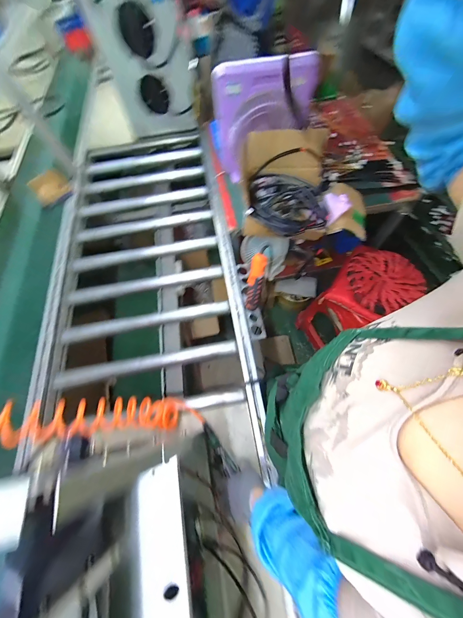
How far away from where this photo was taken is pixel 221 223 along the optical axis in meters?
0.907

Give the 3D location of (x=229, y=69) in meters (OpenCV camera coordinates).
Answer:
(-0.006, -0.702, 0.665)

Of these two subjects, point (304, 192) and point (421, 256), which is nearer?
point (304, 192)

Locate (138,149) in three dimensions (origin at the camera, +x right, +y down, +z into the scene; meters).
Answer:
(-0.495, -0.850, 1.207)

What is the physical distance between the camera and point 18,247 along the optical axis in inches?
36.67

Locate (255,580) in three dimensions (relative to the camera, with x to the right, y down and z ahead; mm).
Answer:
(50, 566, 472)

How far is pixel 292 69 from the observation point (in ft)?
2.171

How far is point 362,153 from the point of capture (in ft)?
3.150

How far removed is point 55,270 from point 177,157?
76.5 centimetres

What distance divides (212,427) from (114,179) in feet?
3.992

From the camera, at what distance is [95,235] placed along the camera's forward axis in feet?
3.015

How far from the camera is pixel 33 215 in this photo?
0.975 m

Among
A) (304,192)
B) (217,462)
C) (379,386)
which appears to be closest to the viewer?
(379,386)

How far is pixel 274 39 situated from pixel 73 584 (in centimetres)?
227.1

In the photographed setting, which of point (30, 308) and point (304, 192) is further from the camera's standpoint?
point (30, 308)

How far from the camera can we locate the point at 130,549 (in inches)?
12.53

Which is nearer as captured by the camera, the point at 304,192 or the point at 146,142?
the point at 304,192

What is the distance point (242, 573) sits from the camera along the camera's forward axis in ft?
1.525

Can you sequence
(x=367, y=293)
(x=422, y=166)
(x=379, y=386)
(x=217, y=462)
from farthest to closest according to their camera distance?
(x=367, y=293) → (x=217, y=462) → (x=422, y=166) → (x=379, y=386)

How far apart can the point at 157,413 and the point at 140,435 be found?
6.7 cm

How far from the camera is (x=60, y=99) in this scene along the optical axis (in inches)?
57.56

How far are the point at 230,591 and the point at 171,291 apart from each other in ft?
3.001

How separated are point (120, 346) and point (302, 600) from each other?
125.1 centimetres
